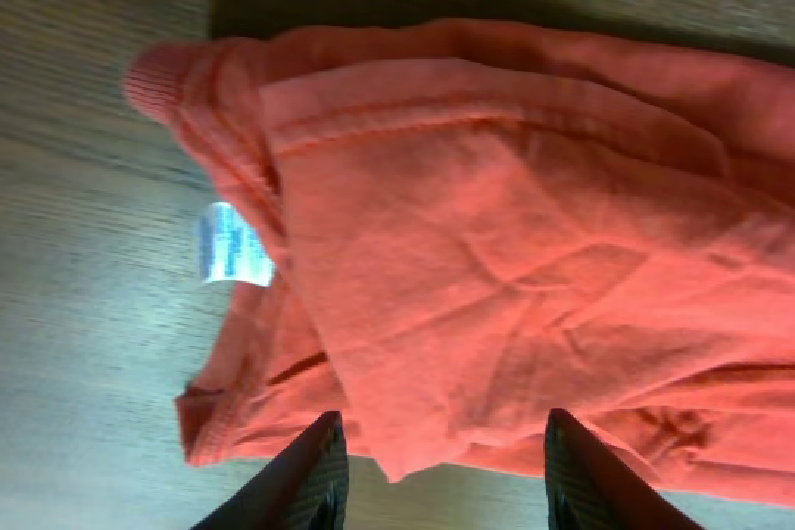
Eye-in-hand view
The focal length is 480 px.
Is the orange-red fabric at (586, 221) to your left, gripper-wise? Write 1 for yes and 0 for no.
0
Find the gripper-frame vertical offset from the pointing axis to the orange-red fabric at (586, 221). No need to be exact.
3cm up
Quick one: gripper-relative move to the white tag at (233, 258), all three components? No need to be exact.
7cm to the left; 0cm up; 7cm forward
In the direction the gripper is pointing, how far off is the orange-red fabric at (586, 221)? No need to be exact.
about 4cm
